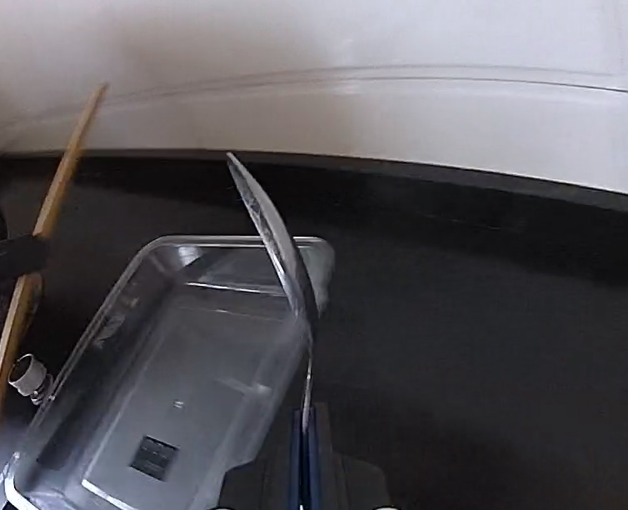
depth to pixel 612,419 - 0.259 m.
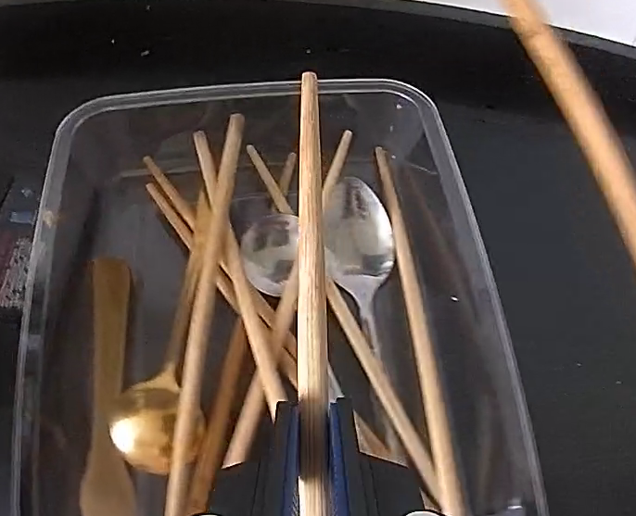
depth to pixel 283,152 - 0.354 m.
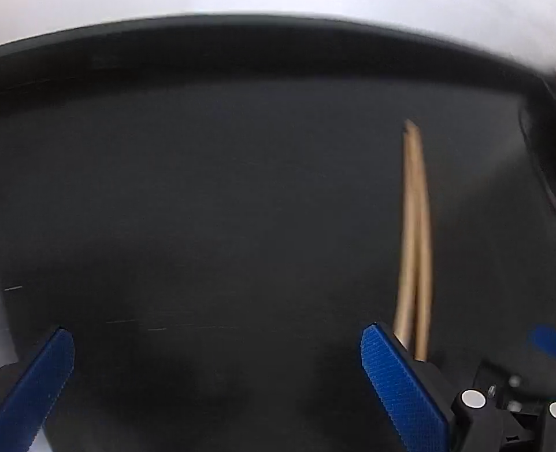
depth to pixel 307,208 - 0.316 m.
